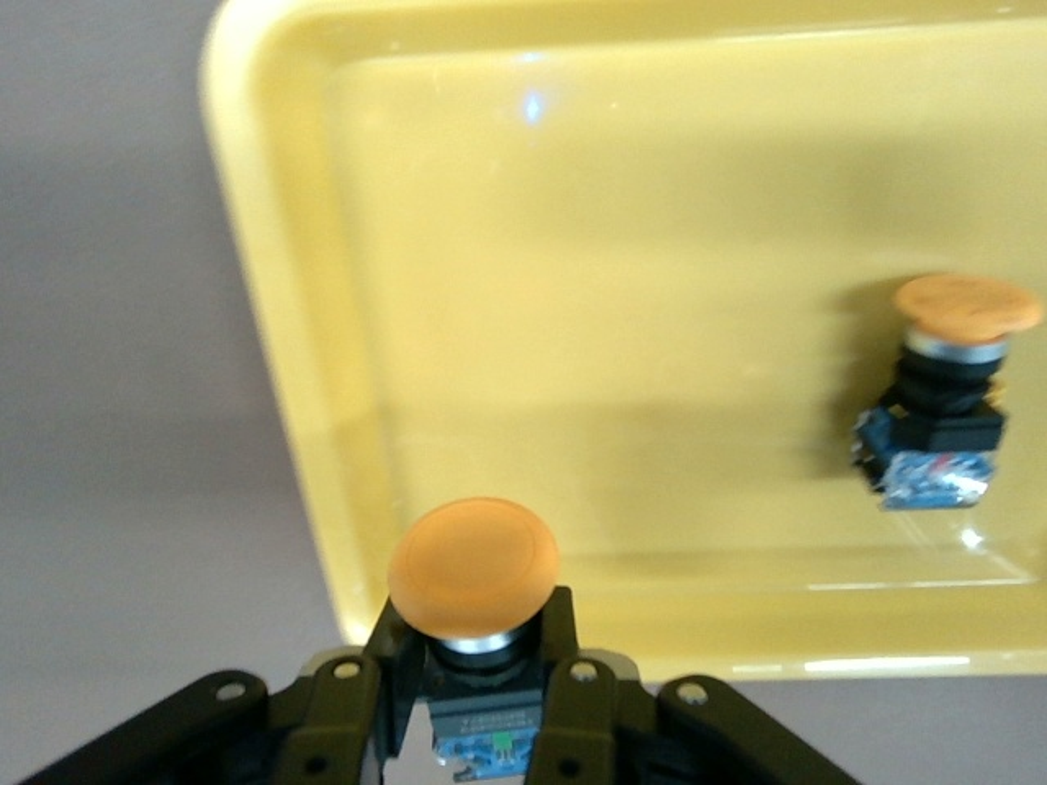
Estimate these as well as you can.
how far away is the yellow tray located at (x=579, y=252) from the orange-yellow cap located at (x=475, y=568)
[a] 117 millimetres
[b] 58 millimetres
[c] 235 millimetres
[a]
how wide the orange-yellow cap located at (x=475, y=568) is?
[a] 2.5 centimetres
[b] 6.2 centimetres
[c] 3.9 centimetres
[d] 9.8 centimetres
[c]
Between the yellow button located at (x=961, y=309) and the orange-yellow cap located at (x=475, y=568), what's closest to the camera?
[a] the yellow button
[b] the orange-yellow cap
[b]
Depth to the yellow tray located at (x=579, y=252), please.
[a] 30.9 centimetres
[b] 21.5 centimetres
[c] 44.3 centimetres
[b]
